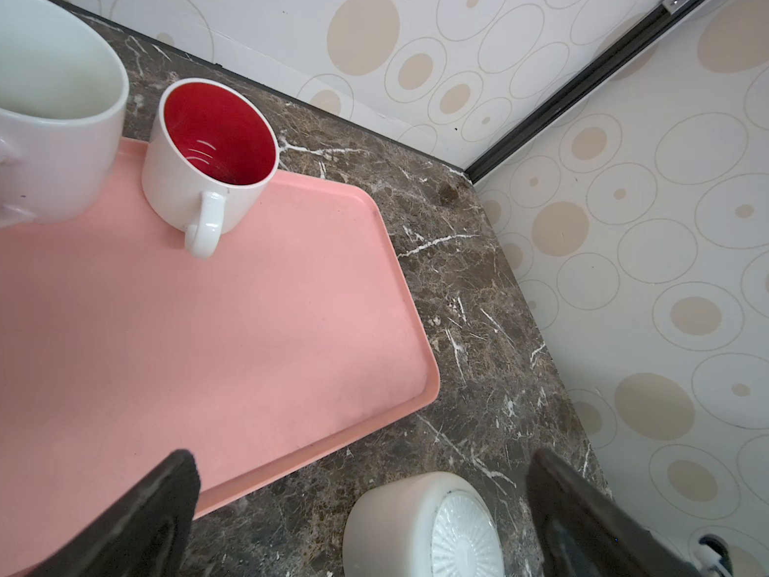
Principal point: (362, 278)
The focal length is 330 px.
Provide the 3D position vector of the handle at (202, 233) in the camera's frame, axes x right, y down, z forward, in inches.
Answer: (-4.3, -1.2, 9.0)
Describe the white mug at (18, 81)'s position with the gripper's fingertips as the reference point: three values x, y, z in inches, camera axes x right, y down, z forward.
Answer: (-7.6, -6.2, 3.7)
